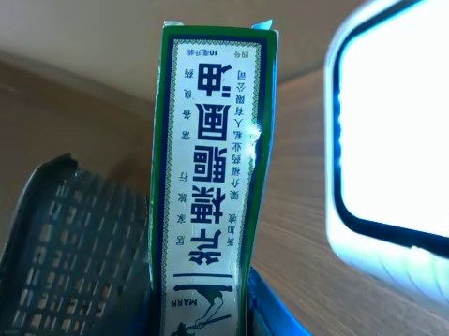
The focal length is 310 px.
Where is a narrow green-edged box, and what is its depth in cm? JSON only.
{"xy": [217, 80], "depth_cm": 7.2}
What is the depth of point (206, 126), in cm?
7.2
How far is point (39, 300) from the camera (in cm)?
45.1
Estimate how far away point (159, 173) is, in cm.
7.2
